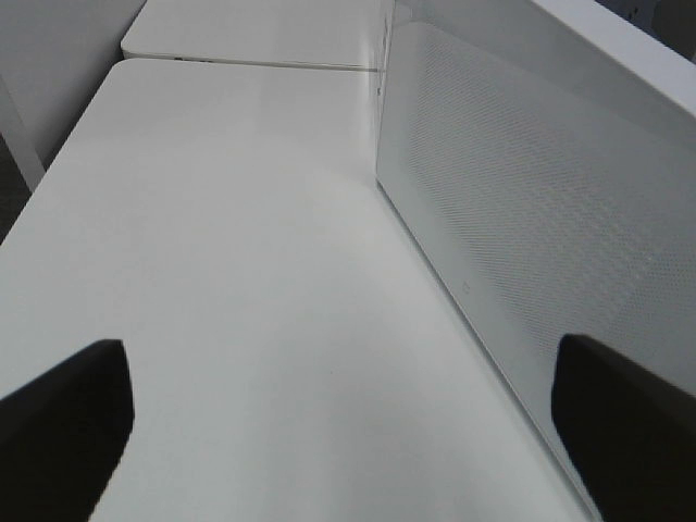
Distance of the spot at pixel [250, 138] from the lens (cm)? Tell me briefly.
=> Depth: 57.0 cm.
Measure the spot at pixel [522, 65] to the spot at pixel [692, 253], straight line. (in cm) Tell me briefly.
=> Close to 12.8 cm.
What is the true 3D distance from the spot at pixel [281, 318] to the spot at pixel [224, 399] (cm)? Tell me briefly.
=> They're about 7.4 cm apart.
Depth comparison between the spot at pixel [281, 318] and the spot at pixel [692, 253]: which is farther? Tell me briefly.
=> Looks like the spot at pixel [281, 318].
